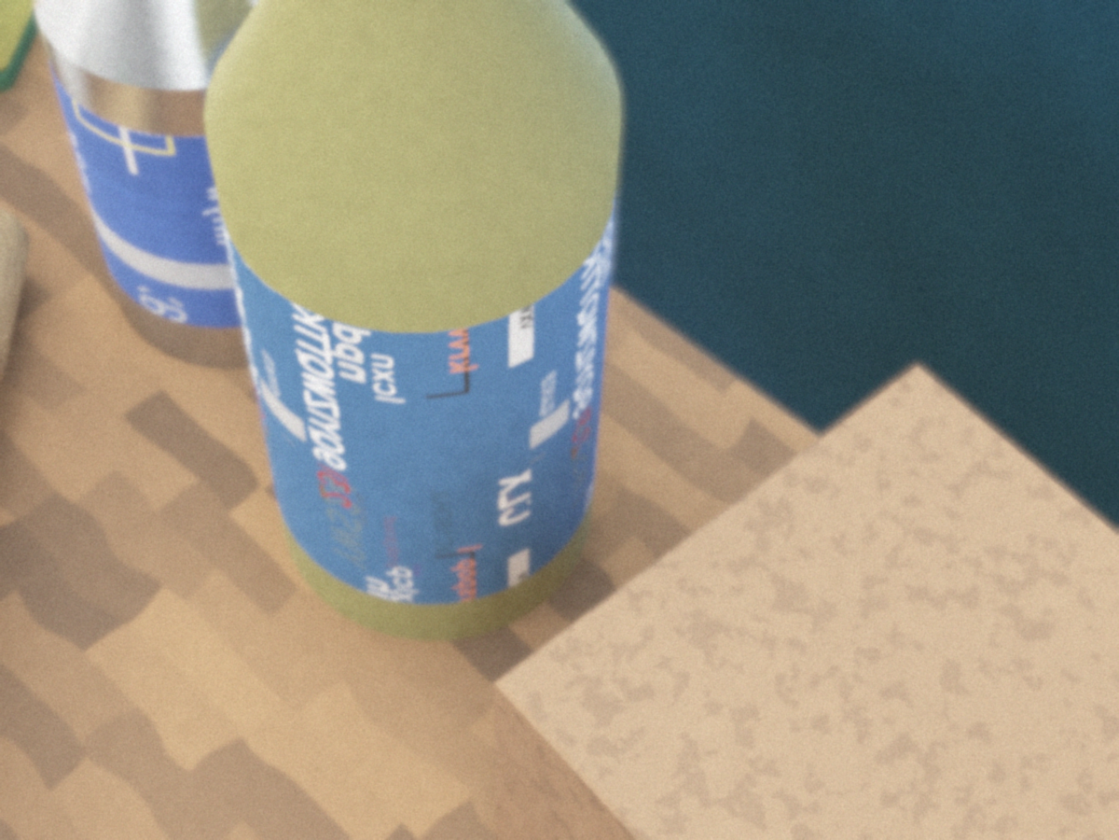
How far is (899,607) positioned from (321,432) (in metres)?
0.100

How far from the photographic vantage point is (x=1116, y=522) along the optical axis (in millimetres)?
873

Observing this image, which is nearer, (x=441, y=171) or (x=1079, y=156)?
(x=441, y=171)

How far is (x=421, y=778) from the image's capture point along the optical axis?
336 mm

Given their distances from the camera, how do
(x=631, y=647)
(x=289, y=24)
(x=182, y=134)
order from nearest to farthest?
1. (x=289, y=24)
2. (x=631, y=647)
3. (x=182, y=134)

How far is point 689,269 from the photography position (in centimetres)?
100.3

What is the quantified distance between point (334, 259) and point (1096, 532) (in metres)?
0.129

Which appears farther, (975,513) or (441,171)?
(975,513)

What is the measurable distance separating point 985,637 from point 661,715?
52 millimetres

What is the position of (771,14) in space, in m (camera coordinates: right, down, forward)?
(0.098, -0.188, 0.823)

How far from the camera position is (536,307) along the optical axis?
0.276 m

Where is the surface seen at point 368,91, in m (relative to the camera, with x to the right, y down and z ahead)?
(-0.026, -0.046, 0.247)

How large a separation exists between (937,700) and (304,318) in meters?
0.113

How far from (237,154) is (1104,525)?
148 mm

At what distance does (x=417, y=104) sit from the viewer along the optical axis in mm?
247

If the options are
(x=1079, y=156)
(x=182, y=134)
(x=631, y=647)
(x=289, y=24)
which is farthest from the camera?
(x=1079, y=156)

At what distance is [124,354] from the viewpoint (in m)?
0.391

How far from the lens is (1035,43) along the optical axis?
72.2 centimetres

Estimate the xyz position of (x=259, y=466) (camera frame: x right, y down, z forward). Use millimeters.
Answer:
(-63, 10, 375)

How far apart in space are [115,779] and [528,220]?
0.477ft

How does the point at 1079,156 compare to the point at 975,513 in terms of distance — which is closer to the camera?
the point at 975,513

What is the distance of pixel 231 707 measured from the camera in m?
0.343

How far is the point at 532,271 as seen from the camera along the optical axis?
0.268m
